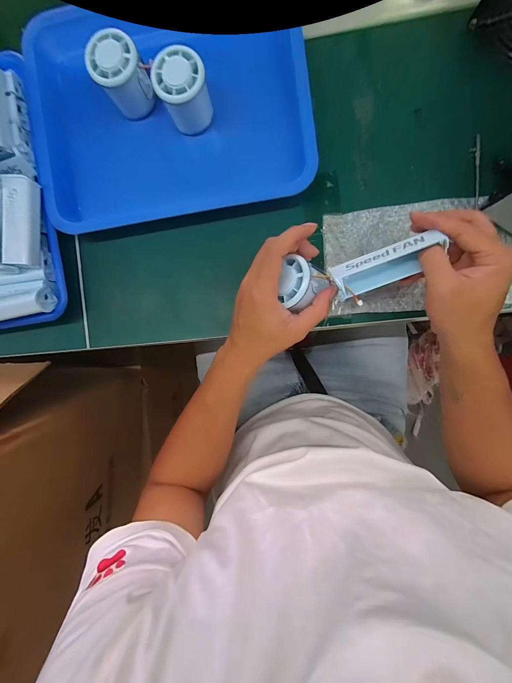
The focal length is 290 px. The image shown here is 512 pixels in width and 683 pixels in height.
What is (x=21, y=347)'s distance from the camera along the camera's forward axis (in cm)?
49.2

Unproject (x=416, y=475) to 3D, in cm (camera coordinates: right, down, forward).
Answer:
(17.0, 14.2, 30.4)

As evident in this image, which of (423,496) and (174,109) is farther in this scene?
(174,109)

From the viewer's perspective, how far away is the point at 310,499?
265 millimetres

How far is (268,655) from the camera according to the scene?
16.1cm

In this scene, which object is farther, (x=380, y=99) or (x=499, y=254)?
(x=380, y=99)

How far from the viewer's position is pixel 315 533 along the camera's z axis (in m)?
0.231

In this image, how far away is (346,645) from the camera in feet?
0.507

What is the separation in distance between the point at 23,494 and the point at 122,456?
0.800 feet

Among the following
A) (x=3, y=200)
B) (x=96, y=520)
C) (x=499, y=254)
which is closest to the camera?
(x=499, y=254)

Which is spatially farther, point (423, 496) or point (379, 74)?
point (379, 74)

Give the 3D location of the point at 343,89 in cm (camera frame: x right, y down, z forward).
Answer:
(10.4, -30.0, 34.2)

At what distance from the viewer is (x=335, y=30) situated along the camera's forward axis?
0.340m

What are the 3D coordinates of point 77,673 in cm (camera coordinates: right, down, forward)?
(-10.2, 18.9, 16.3)

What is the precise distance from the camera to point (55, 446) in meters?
0.394

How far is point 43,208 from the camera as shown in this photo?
35.5cm

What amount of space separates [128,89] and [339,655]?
0.521 metres

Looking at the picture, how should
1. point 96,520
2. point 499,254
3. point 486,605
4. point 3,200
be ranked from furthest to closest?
point 96,520
point 3,200
point 499,254
point 486,605

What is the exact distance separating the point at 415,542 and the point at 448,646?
73 mm

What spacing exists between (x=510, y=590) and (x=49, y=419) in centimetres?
48.8

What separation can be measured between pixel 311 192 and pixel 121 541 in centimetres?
42.5

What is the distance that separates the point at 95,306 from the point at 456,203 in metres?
0.466

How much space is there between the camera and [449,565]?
20.1 cm
